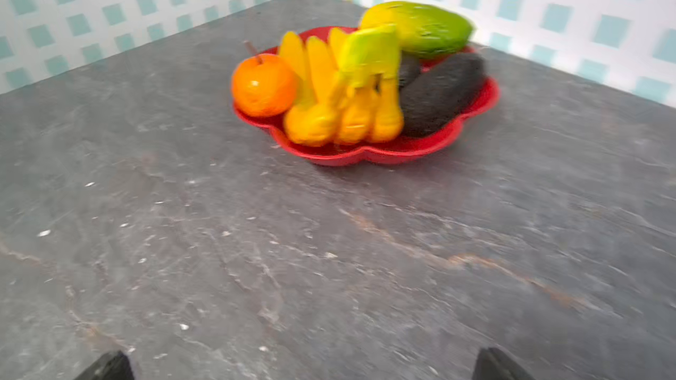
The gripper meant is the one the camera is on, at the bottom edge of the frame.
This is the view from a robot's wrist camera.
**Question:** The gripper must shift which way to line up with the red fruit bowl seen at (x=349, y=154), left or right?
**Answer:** right

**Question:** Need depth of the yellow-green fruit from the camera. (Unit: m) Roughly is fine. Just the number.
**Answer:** 0.36

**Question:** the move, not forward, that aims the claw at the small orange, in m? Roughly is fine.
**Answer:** 0.03 to the left and 0.01 up

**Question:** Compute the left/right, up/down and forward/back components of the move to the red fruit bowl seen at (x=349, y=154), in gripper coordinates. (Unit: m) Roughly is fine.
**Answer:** 0.04 to the right, 0.03 down and 0.19 forward

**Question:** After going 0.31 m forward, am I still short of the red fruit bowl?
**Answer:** No

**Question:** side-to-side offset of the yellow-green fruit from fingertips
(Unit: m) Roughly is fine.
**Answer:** 0.14 to the right

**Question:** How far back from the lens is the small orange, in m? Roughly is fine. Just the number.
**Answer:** 0.31

